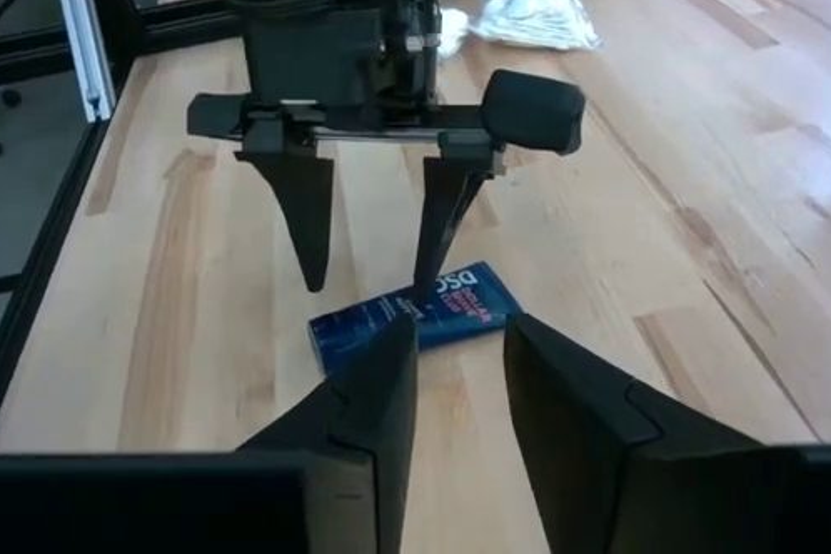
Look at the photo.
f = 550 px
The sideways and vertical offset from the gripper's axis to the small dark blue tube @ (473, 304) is 16 mm to the right and 64 mm down.
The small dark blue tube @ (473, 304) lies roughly 162 mm from the fingertips.
